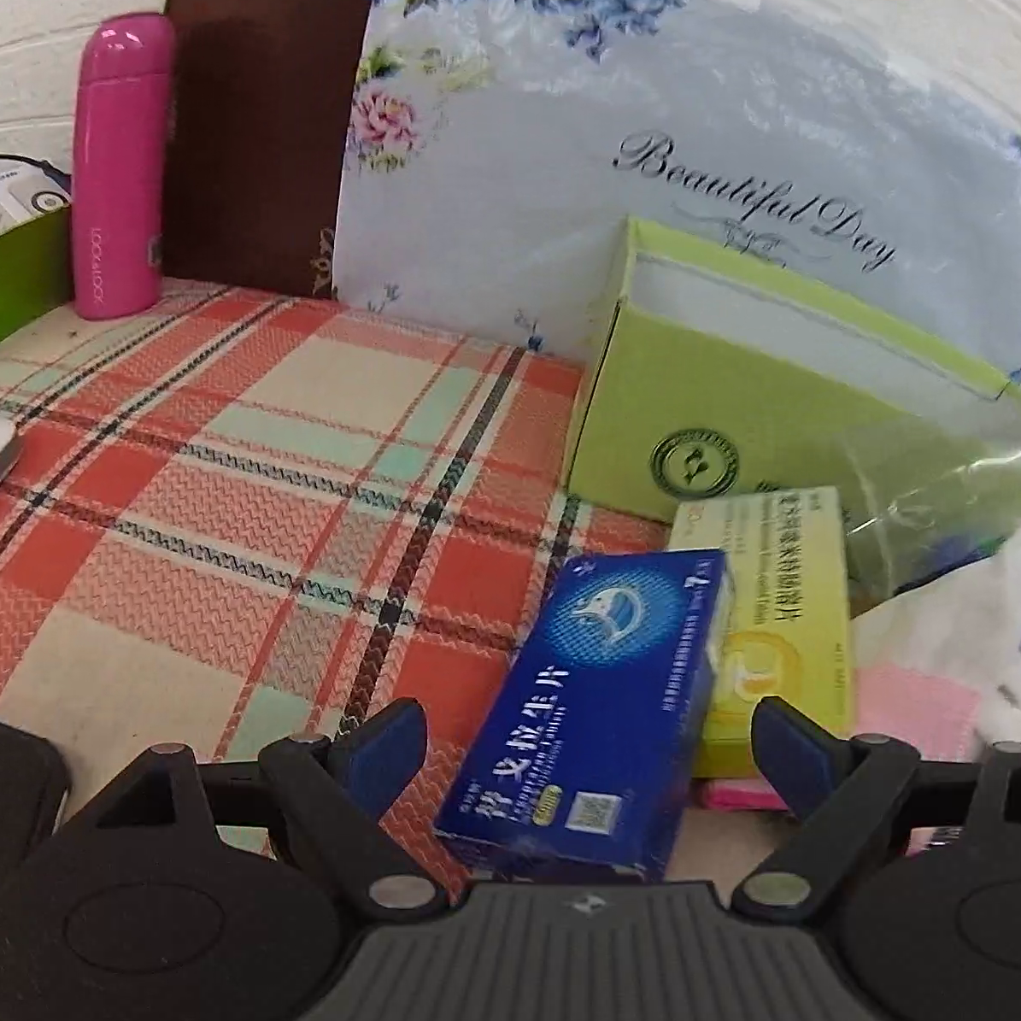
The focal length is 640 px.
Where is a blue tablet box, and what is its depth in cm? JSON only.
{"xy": [575, 777], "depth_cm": 14.3}
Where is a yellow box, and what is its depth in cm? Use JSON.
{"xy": [783, 538], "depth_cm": 21.9}
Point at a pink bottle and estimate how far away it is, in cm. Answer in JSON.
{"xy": [128, 199], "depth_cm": 25.8}
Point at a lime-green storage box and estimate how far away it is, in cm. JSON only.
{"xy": [736, 372], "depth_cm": 21.8}
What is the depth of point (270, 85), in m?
0.27
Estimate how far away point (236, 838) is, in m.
0.13
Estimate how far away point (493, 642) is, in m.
0.20
